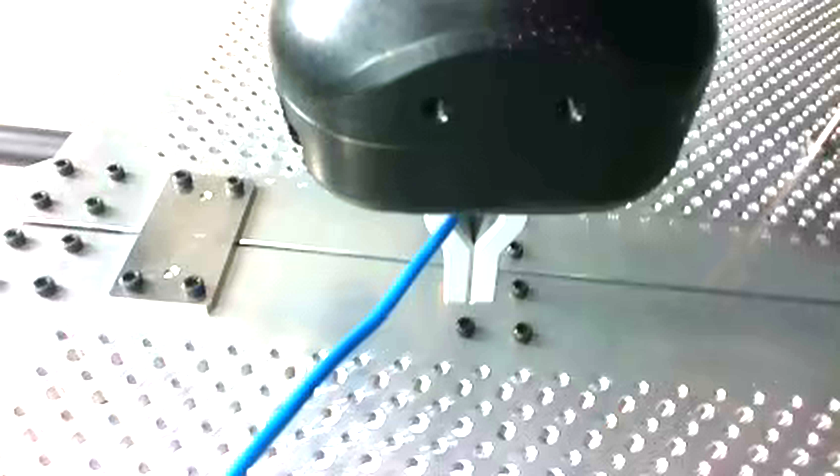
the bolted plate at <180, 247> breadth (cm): 5
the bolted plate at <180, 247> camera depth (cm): 33
